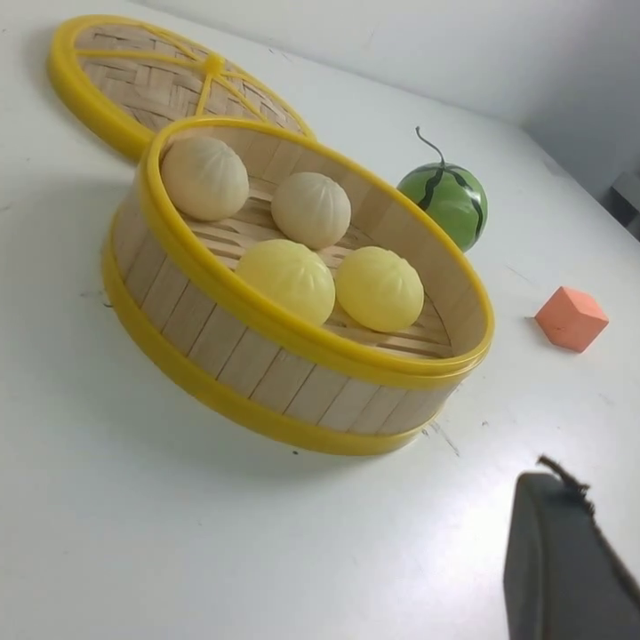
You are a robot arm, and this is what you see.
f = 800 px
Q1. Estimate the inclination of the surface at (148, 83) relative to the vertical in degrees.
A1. 75°.

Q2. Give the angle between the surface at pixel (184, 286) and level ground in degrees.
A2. 88°.

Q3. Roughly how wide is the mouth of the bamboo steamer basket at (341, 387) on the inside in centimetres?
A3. 20 cm.

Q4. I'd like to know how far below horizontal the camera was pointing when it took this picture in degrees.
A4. 30°.

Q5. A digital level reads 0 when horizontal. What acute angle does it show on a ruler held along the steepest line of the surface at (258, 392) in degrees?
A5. 90°.

